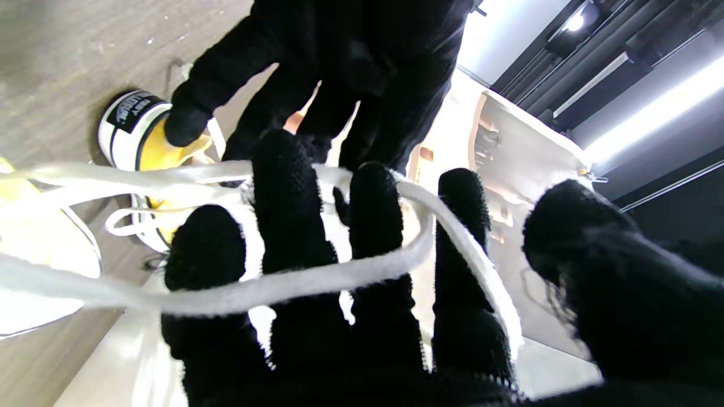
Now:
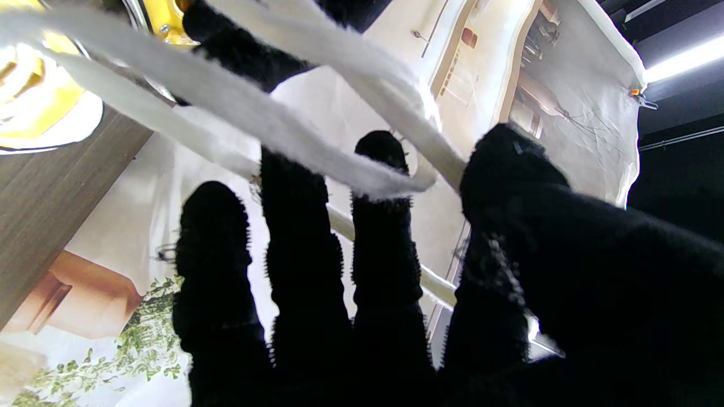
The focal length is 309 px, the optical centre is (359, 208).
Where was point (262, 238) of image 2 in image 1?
hidden
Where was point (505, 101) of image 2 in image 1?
hidden
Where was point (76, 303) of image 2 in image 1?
out of view
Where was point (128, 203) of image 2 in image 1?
[113, 362]
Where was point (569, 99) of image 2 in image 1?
[528, 187]
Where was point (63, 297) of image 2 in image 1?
out of view
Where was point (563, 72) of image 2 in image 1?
[514, 166]
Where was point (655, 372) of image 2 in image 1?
on the gripper
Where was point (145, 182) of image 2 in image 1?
[133, 336]
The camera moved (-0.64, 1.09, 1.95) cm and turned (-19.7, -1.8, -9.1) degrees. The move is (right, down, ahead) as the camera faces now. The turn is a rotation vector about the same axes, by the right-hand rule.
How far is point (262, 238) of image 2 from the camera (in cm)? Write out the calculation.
Same point in image 1: hidden, so can't triangulate
Depth ~ 48.6 cm
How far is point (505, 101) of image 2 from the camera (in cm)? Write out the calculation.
Same point in image 1: hidden, so can't triangulate
Depth ~ 76.0 cm
